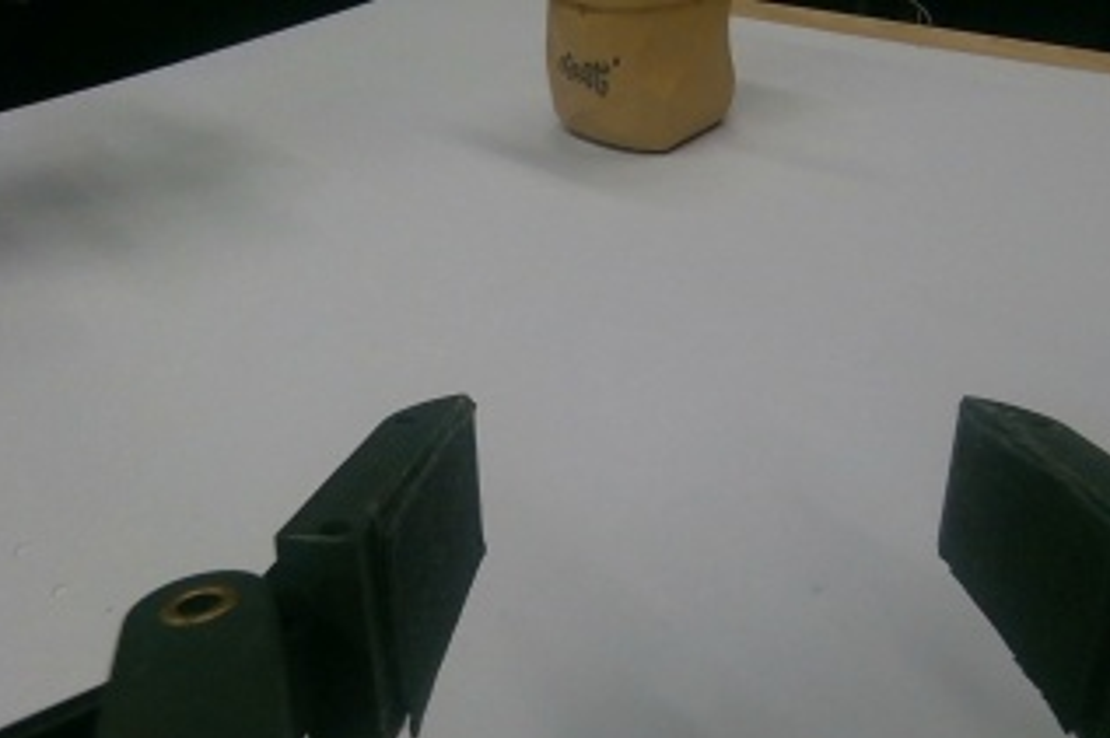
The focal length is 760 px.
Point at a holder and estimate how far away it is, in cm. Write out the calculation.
Pixel: (635, 68)
Edges: (551, 76), (733, 76)
Apparent span = 733 − 551 = 182 px
True span ≈ 7.9 cm
Depth = focal length × true span ÷ apparent span = 760 × 7.9 ÷ 182 = 33.0 cm
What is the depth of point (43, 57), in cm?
53.3
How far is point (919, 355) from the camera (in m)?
0.214
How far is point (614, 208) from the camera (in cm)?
29.6
